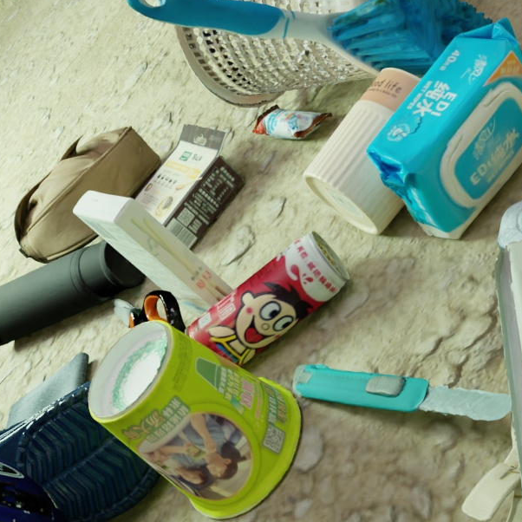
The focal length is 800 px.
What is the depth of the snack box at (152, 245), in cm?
68.0
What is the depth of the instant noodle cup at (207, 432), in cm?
56.4
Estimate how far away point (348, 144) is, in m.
0.61
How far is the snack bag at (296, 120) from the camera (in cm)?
82.0
